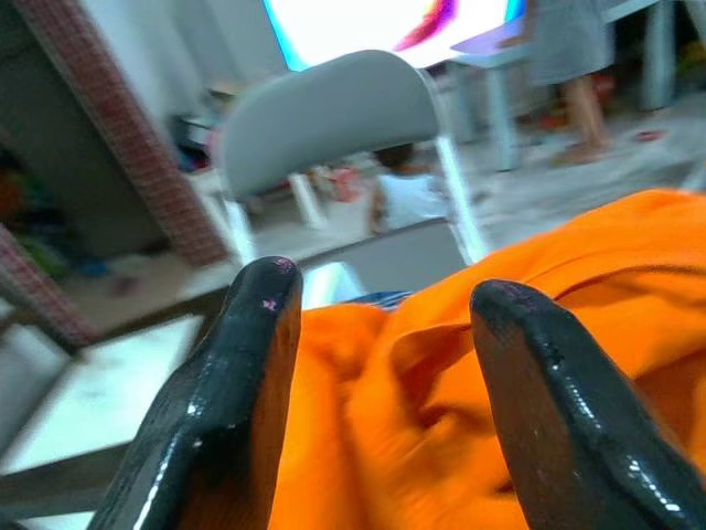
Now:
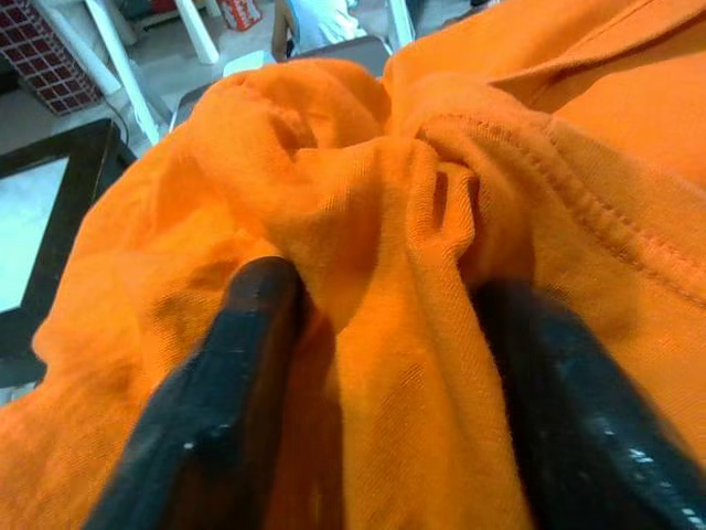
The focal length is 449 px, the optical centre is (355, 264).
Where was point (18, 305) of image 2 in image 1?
hidden
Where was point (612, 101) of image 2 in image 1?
hidden
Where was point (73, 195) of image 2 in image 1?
[194, 343]
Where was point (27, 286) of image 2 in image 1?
hidden
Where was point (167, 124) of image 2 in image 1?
hidden
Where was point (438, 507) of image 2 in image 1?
out of view
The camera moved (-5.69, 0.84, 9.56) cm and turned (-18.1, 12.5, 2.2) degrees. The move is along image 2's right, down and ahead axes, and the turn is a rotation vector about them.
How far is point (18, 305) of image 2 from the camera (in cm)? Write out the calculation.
Match in image 1: hidden, so can't triangulate
Depth ≈ 52.0 cm
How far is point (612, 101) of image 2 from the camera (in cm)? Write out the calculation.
Match in image 1: hidden, so can't triangulate
Depth ≈ 12.4 cm
